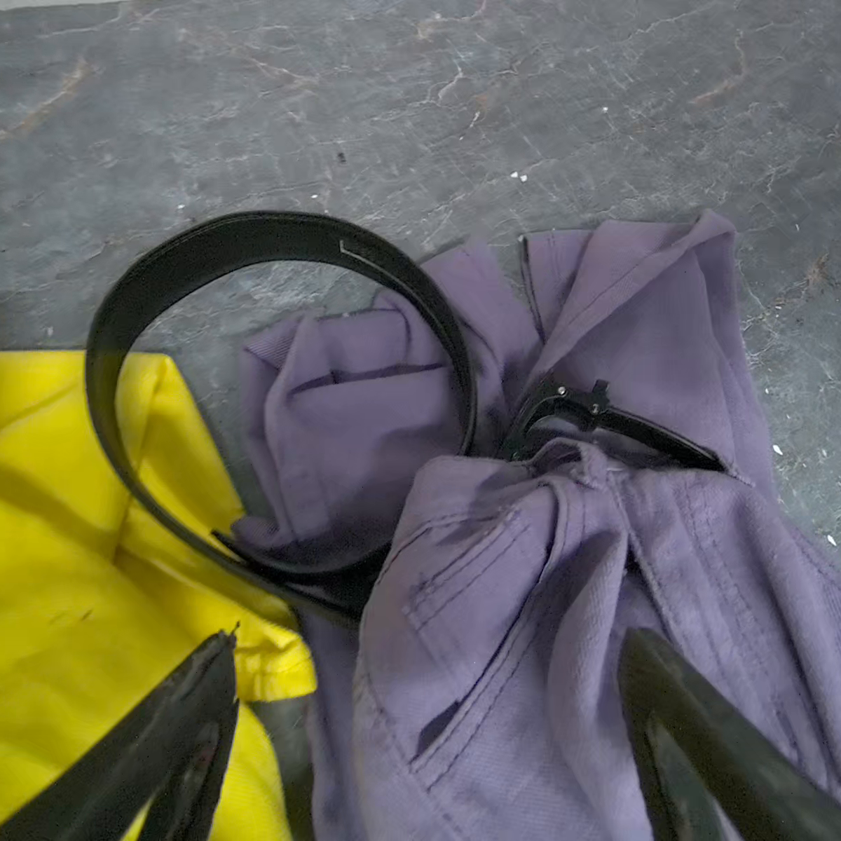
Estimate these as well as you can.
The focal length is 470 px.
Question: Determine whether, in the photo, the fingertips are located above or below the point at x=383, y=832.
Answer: above

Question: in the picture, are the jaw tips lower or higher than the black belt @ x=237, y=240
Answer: lower

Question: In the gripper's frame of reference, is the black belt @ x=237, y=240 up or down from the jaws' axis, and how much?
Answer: up by 4.0 cm

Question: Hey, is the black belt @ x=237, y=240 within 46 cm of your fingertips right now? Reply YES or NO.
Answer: YES

